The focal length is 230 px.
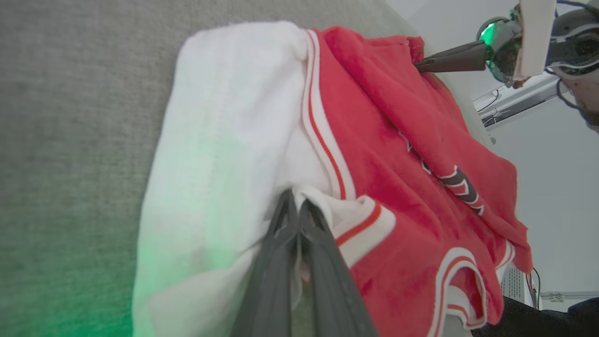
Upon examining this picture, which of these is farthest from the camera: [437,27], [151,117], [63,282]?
[437,27]

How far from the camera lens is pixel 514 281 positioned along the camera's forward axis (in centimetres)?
103.4

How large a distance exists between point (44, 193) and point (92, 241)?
0.78 inches

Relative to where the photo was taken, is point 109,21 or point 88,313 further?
point 109,21

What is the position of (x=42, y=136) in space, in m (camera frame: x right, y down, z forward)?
(-0.080, -0.008, 0.069)

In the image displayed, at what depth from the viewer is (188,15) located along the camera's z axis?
0.115m

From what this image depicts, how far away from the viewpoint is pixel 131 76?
8.9cm

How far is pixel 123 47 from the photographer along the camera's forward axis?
9.2cm

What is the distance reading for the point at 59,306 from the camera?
0.060 metres

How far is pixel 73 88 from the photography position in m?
0.077

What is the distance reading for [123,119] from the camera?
83 millimetres

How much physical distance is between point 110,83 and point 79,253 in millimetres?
60

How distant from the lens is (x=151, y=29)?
0.101 m

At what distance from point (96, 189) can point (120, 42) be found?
6.1cm

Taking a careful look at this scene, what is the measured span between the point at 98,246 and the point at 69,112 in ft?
0.150

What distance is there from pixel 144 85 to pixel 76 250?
6.2 cm

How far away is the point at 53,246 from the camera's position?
0.209 feet

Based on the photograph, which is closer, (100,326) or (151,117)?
(100,326)

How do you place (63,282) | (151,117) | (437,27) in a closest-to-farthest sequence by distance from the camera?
(63,282) → (151,117) → (437,27)

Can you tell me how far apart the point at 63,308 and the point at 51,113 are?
0.060m

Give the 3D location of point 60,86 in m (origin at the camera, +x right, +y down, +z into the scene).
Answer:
(-0.081, -0.026, 0.075)

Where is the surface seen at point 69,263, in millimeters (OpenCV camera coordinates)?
(-67, 30, 65)

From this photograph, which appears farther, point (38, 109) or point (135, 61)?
point (135, 61)
